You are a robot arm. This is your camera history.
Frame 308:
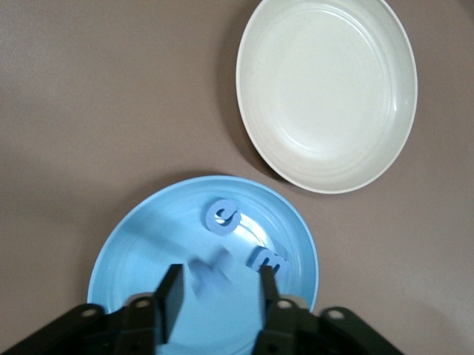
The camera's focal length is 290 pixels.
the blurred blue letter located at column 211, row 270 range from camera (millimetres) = 258
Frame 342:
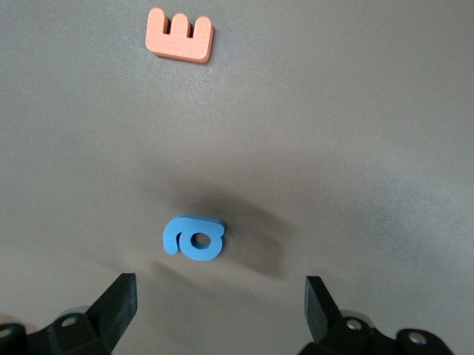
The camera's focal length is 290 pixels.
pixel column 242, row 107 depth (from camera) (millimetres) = 153
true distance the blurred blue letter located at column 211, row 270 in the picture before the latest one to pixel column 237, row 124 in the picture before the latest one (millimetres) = 134
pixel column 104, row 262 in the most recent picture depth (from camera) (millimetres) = 172
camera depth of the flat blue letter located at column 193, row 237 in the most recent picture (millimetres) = 165
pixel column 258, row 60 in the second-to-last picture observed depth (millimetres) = 254
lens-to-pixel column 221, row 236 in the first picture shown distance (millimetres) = 259
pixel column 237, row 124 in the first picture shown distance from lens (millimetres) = 263
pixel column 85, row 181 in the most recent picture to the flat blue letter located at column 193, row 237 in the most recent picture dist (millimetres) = 70
